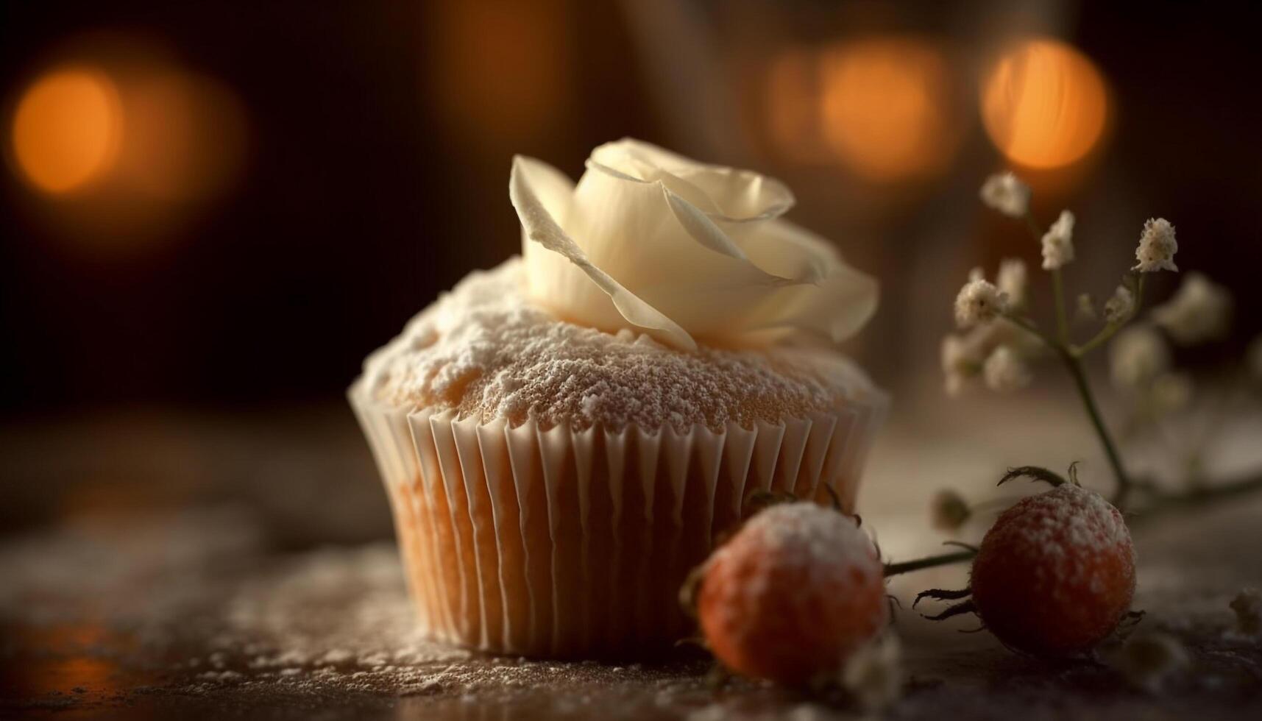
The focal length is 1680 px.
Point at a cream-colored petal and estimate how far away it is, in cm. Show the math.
Pixel: (698, 181)
Edge pixels: (594, 151), (792, 206)
Apparent span = √((792 − 594)² + (206 − 151)²) = 205 px
True span ≈ 2.7 cm
Distance = focal length × true span / apparent span = 1680 × 2.7 / 205 = 22.1 cm
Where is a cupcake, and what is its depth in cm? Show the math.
Pixel: (614, 400)
Edge pixels: (416, 605), (792, 196)
Apparent span = √((792 − 416)² + (605 − 196)²) = 556 px
True span ≈ 7.3 cm
Distance = focal length × true span / apparent span = 1680 × 7.3 / 556 = 22.1 cm
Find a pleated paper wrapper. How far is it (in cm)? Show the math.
Pixel: (583, 518)
Edge pixels: (402, 544), (856, 476)
Apparent span = √((856 − 402)² + (544 − 476)²) = 459 px
True span ≈ 6.0 cm
Distance = focal length × true span / apparent span = 1680 × 6.0 / 459 = 22.0 cm
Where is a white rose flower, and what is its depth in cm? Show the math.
Pixel: (681, 250)
Edge pixels: (516, 210), (875, 298)
Apparent span = √((875 − 516)² + (298 − 210)²) = 370 px
True span ≈ 4.9 cm
Distance = focal length × true span / apparent span = 1680 × 4.9 / 370 = 22.2 cm
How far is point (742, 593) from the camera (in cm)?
18.6
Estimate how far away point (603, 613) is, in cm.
22.0
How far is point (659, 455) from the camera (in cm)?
21.2
